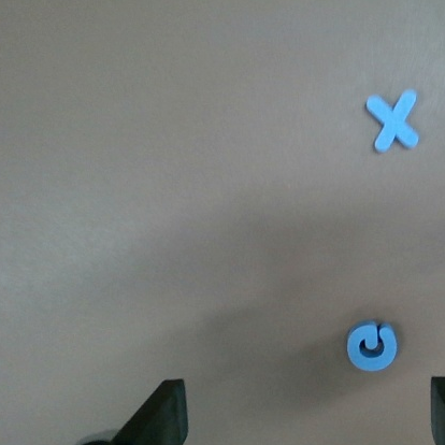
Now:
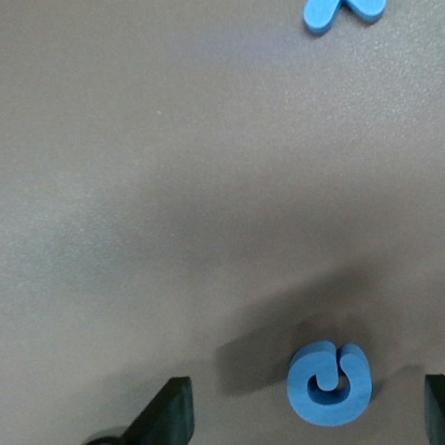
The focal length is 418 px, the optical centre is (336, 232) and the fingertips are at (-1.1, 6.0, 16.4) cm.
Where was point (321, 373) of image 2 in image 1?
[368, 338]
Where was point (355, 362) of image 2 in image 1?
[388, 334]
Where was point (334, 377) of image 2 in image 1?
[375, 342]
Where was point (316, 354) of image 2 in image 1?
[366, 326]
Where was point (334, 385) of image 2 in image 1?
[375, 346]
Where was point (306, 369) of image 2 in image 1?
[359, 335]
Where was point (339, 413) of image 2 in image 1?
[376, 363]
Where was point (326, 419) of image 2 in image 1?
[368, 366]
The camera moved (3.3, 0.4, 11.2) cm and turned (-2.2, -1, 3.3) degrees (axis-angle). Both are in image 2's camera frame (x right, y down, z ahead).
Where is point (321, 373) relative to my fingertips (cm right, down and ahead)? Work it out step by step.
In image 1: (368, 338)
Lens distortion: small
Without the rotation = (368, 338) rotated by (2.2, 1, -3.3) degrees = (381, 319)
Disparity in x = 381 − 321 = 60 px
Pixels from centre = 381 − 336 = 45 px
Depth = (focal length × move right − pixels from centre × move ahead) ÷ disparity = (418 × 3.3 − 45 × 11.2) ÷ 60 = (1379.4 − 504) ÷ 60 = 875.4 ÷ 60 = 14.6 cm
Right of the camera = (x − centre x) × depth ÷ focal length = (321 − 336) × 14.6 ÷ 418 = -0.5 cm
Down from the camera = (y − centre y) × depth ÷ focal length = (373 − 232) × 14.6 ÷ 418 = 4.9 cm
Offset = (right, down, depth) − fingertips = (-0.5, 4.9, 14.6) − (-1.1, 6.0, 16.4) = (0.6, -1.1, -1.8) cm
Is that point where the fingertips would close? maybe
